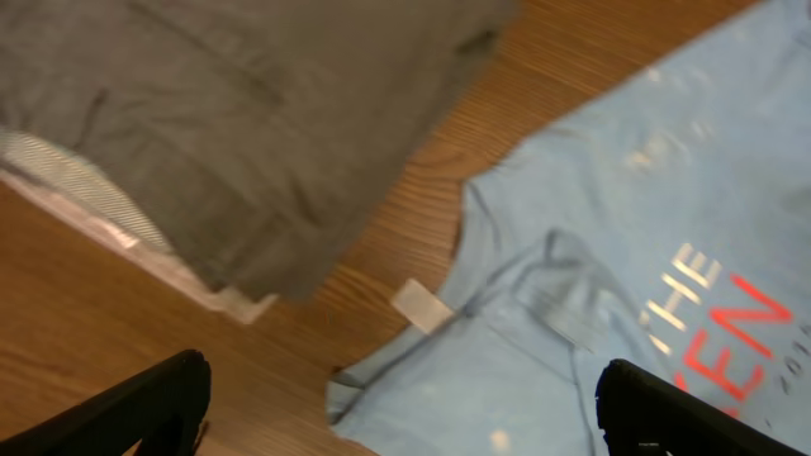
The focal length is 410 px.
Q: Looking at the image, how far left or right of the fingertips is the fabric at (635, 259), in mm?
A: Right by 182 mm
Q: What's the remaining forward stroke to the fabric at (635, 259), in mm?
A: 212 mm
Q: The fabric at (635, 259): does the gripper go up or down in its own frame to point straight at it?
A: Down
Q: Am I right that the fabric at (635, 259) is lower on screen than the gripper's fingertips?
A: No
